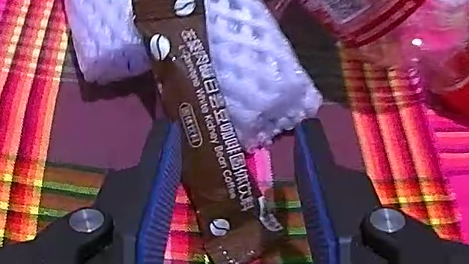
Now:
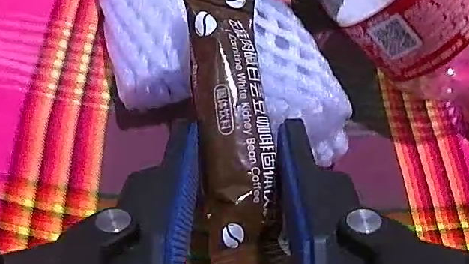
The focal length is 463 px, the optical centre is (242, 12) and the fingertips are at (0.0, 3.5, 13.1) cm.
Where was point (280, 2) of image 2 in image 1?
out of view
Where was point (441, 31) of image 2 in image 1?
out of view
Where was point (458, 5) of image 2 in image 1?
out of view
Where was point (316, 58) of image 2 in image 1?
[270, 32]
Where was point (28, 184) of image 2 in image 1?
out of view
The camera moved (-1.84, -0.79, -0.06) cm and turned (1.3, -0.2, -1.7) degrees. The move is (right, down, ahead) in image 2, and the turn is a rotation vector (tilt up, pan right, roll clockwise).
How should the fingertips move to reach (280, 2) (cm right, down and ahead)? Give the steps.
Match in image 1: out of view, so can't triangulate
Depth ≈ 16.2 cm
Right of the camera = (x - centre x) · depth / focal length = (280 - 242) · 16.2 / 463 = 1.3 cm
Down from the camera = (y - centre y) · depth / focal length = (2 - 12) · 16.2 / 463 = -0.3 cm
From the fingertips = (right, down, depth) - fingertips = (1.3, -0.3, 16.2) - (0.0, 3.5, 13.1) = (1.3, -3.8, 3.1) cm
Would the fingertips close on that exact spot? no
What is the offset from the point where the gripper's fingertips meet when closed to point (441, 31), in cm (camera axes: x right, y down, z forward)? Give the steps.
Match in image 1: out of view, so can't triangulate
Depth ≈ 14.4 cm
Right of the camera ≈ 6.7 cm
Down from the camera ≈ 0.6 cm
From the fingertips = (right, down, depth) - fingertips = (6.7, 0.6, 14.4) - (0.0, 3.5, 13.1) = (6.7, -2.9, 1.3) cm
Would the fingertips close on that exact spot? no
